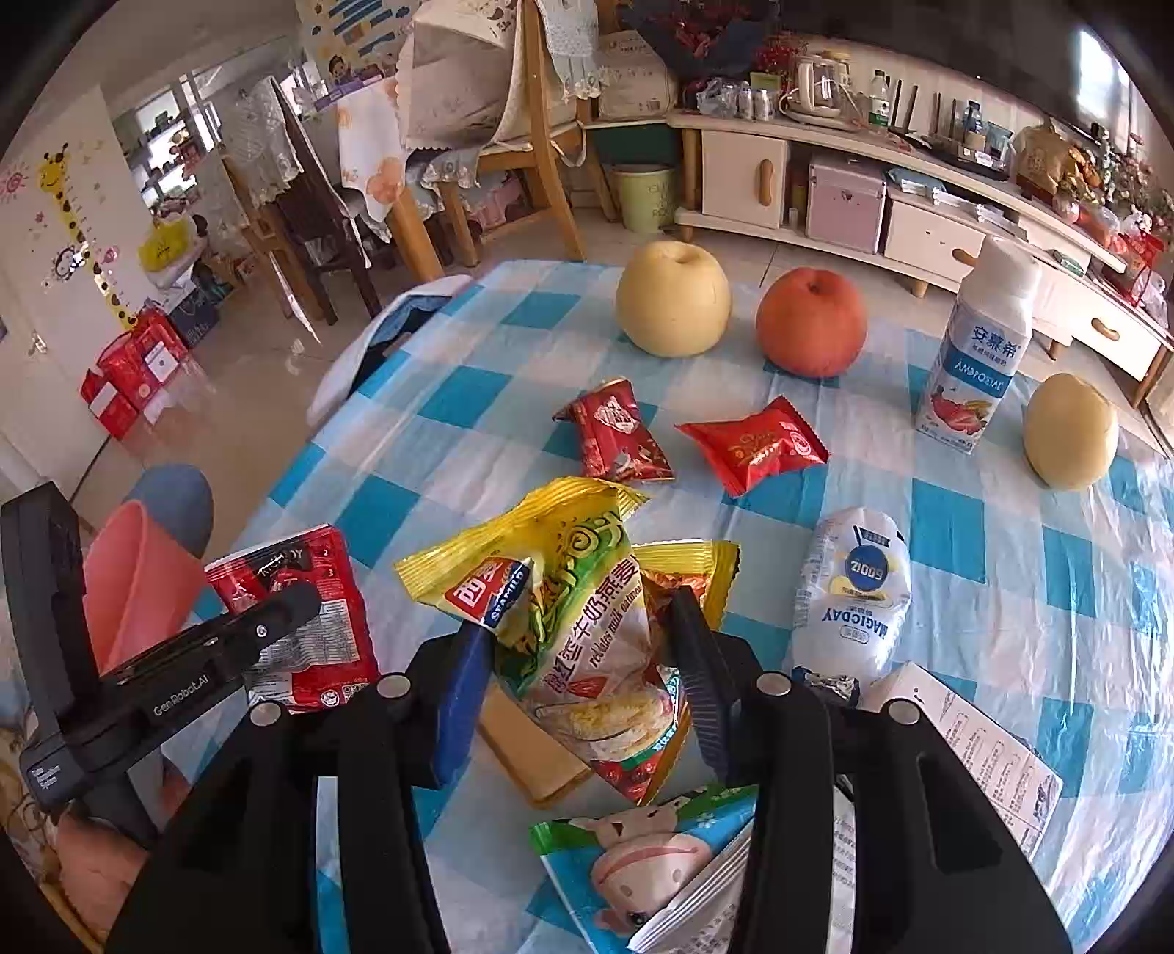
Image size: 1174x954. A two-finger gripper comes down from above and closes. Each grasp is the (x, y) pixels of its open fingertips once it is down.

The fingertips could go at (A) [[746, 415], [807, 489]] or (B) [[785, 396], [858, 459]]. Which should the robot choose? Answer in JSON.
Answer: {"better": "A", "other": "slips"}

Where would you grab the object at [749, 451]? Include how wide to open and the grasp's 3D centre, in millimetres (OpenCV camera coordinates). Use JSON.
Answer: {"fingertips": [[702, 498], [821, 433]], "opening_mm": 87, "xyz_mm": [97, -12, 234]}

